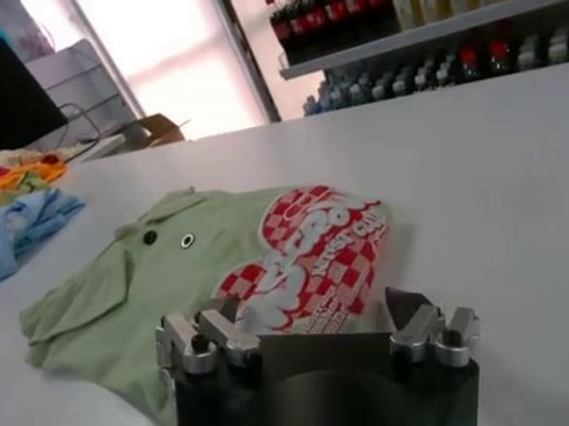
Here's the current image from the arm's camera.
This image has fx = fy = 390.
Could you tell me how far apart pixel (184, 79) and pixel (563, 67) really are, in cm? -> 254.0 cm.
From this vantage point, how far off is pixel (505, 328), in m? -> 0.186 m.
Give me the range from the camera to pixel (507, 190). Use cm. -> 26.7 cm.
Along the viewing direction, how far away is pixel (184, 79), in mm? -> 2610 mm.
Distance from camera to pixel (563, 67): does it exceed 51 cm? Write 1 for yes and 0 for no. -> 0
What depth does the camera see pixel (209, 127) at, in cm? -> 278.3 cm.
